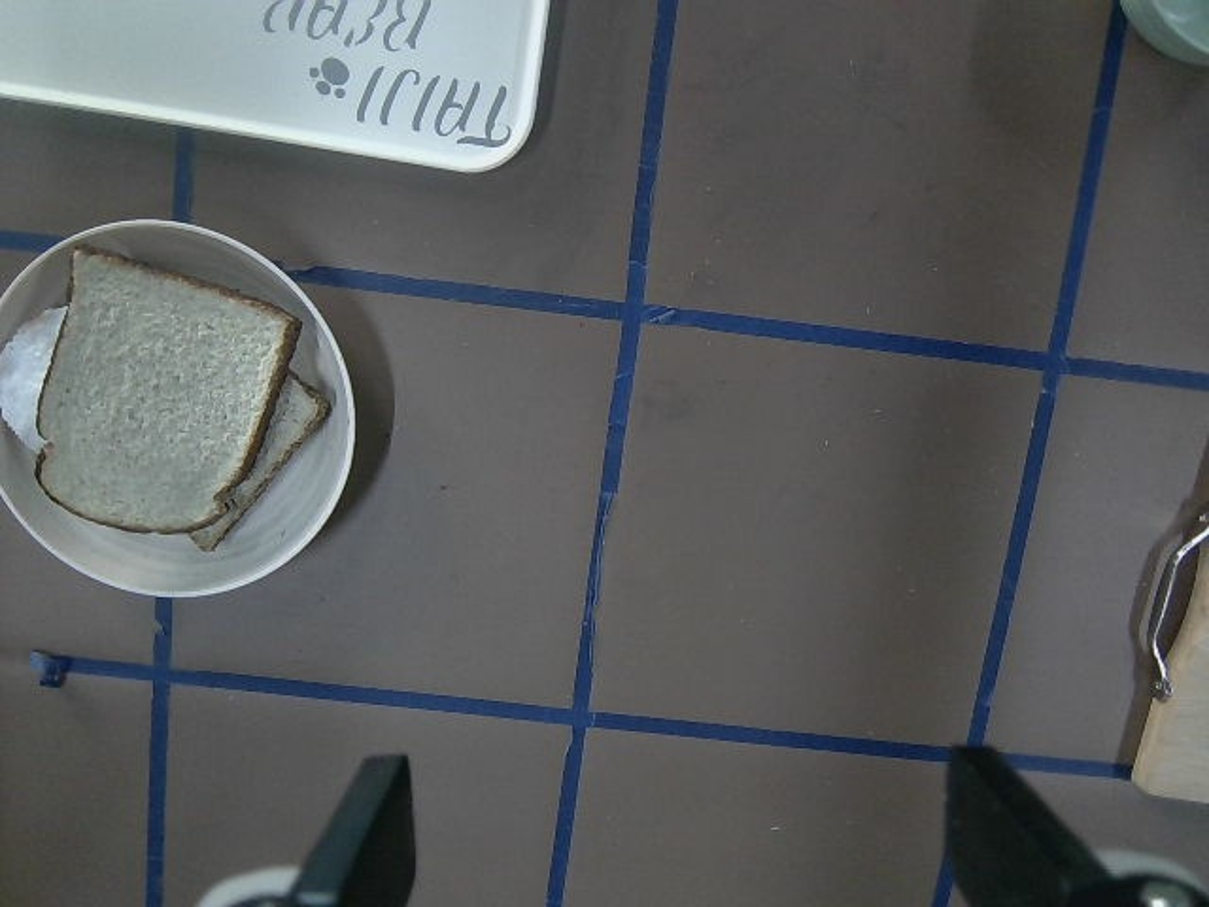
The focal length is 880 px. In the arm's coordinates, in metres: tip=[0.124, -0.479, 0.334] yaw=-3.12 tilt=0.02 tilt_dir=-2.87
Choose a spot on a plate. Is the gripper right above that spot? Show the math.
Plate: at (153, 565)
Where the gripper would land: (619, 492)
Error right in the picture ≈ -0.258 m
Error up in the picture ≈ -0.031 m
Picture right, in the arm's axes = (cos(yaw), sin(yaw)) = (cos(-3.12), sin(-3.12)) = (-1.000, -0.022)
Picture up, in the arm's axes = (-sin(yaw), cos(yaw)) = (0.022, -1.000)
Move = error right × picture right + error up × picture up = -0.258 × (-1.000, -0.022) + (-0.031) × (0.022, -1.000) = (0.257, 0.037) m
Goal = tip + move = (0.124, -0.479) + (0.257, 0.037) = (0.381, -0.442) m
Length of the move = √(0.257² + 0.037²) = 0.260 m
Lined up (within 0.02 m)? 0.260 ≥ 0.02, so no
